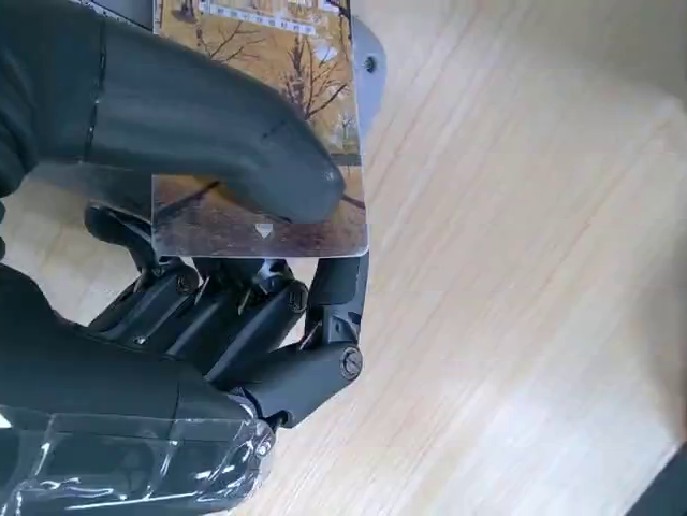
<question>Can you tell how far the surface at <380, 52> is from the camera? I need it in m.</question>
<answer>0.159</answer>
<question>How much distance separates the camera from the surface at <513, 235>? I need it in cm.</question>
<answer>23.5</answer>
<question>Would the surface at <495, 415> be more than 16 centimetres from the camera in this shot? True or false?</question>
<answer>true</answer>
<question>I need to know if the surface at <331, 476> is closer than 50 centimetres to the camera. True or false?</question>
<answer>true</answer>
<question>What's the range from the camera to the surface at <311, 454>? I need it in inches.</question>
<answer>9.5</answer>
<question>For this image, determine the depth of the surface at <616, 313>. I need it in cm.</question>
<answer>29.5</answer>
